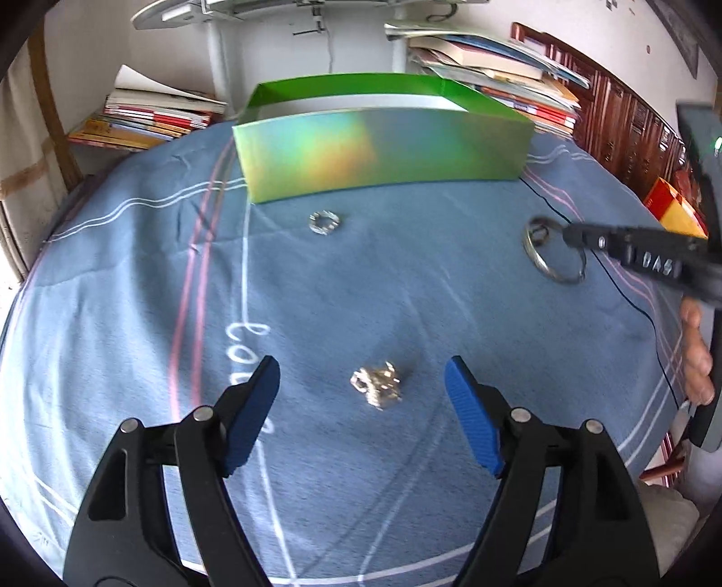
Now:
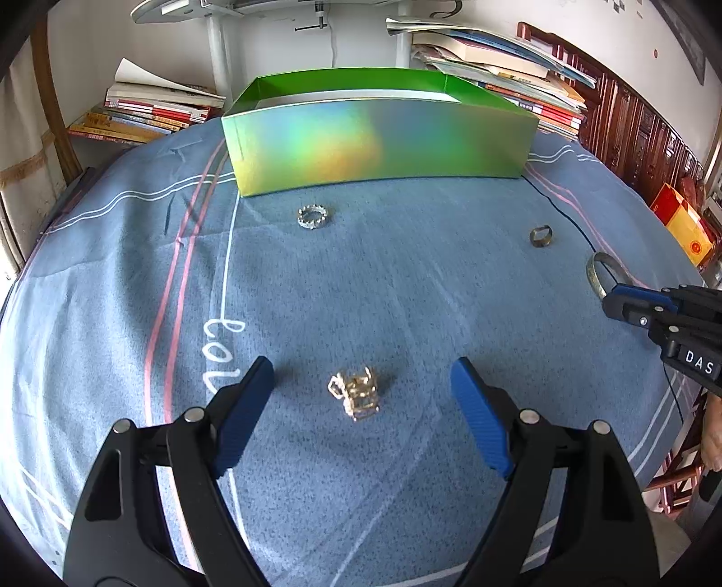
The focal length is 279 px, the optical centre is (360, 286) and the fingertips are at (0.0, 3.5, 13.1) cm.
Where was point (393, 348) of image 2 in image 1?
[408, 344]
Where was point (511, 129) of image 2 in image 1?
[509, 135]
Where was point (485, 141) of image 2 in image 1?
[484, 146]
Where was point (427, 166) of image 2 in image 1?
[430, 171]
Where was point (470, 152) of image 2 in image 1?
[470, 157]
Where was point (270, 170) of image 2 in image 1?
[281, 178]
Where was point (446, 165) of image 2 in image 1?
[448, 169]
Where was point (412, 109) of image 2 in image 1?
[415, 118]
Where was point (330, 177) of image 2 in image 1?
[339, 183]
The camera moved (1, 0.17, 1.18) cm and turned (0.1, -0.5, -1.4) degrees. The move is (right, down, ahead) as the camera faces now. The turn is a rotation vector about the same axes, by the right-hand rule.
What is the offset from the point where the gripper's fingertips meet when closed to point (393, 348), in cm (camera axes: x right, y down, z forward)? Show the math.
Same point in image 1: (408, 344)
Lens distortion: small
With the camera's turn undone = (408, 344) rotated by (-0.1, 0.5, 1.4) degrees = (409, 346)
Parallax in x = 409 - 393 = 16 px
Pixels from centre = 409 - 360 = 49 px
Depth = (focal length * move right - pixels from centre * move ahead) / parallax = (279 * 1 - 49 * 1.18) / 16 = (279 - 57.82) / 16 = 221.18 / 16 = 13.8 cm
Right of the camera = (x - centre x) * depth / focal length = (393 - 360) * 13.8 / 279 = 1.6 cm
Down from the camera = (y - centre y) * depth / focal length = (348 - 286) * 13.8 / 279 = 3.1 cm
Offset = (right, down, depth) - fingertips = (1.6, 3.1, 13.8) - (0.0, 3.5, 13.1) = (1.6, -0.4, 0.7) cm
Between the fingers? maybe
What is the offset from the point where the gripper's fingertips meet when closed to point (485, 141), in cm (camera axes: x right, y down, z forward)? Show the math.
Same point in image 1: (484, 146)
Lens distortion: too large to triangulate
Estimated depth ~ 20.4 cm
Right of the camera ~ 11.0 cm
Down from the camera ~ -12.9 cm
Offset = (right, down, depth) - fingertips = (11.0, -12.9, 20.4) - (0.0, 3.5, 13.1) = (11.0, -16.4, 7.3) cm
Between the fingers? no
